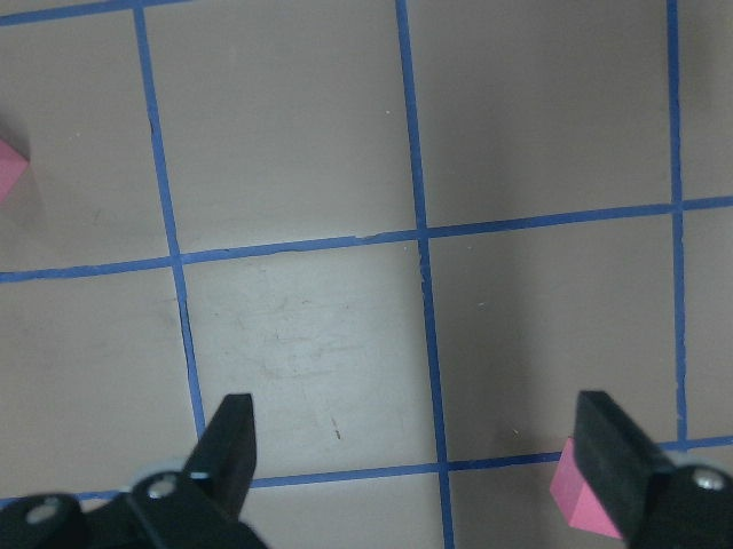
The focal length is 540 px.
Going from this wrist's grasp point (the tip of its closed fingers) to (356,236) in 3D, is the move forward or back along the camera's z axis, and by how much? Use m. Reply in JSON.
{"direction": "forward", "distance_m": 0.354}

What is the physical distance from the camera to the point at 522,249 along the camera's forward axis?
0.512 metres

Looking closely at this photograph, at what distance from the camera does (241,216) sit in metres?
0.513

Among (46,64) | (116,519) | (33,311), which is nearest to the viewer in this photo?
(116,519)

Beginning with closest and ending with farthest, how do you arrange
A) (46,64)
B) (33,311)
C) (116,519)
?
(116,519), (46,64), (33,311)

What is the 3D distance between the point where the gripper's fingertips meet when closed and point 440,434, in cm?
40.4

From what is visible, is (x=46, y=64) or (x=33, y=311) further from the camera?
(x=33, y=311)

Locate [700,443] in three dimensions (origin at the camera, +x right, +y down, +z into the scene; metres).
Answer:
(0.325, 0.171, 0.535)

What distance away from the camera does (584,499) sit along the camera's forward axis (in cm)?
47.9

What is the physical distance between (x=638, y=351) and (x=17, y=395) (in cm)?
62.3

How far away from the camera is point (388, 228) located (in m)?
0.512

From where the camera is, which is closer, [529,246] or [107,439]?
[529,246]

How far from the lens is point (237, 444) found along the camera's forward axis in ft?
0.417

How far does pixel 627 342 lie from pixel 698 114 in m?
0.222

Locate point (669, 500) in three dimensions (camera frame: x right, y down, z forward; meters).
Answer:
(0.051, 0.040, 0.093)

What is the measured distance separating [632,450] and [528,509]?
19.46 inches

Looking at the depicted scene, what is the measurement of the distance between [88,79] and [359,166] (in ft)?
0.868

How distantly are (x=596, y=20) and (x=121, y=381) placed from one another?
1.867 feet

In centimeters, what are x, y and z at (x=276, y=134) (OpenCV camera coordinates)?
(-9.3, -13.0, 50.2)

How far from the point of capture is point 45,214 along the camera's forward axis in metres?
0.516

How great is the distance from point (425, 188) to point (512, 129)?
0.096 metres

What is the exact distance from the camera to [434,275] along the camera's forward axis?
0.517 meters

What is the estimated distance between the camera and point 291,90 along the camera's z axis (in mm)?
496

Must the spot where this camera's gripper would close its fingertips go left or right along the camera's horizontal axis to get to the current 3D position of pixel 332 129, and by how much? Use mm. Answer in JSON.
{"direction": "left", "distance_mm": 52}

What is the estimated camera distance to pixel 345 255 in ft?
1.695

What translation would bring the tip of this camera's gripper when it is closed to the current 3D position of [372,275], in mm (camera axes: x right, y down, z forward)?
(-14, -36, 359)
